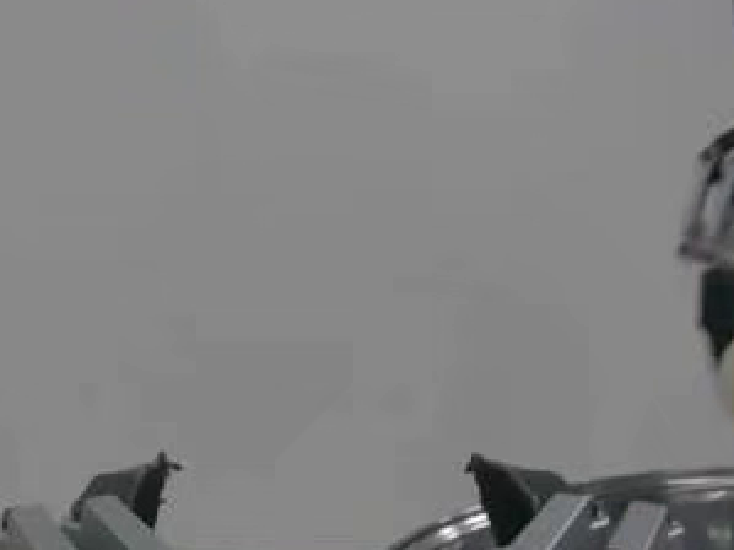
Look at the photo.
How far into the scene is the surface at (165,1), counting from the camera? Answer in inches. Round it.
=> 25
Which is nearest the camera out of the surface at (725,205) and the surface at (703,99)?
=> surface at (725,205)
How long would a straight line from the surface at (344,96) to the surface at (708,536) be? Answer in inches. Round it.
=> 16
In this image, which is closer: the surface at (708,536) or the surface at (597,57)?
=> surface at (708,536)
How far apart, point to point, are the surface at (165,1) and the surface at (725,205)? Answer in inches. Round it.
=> 18
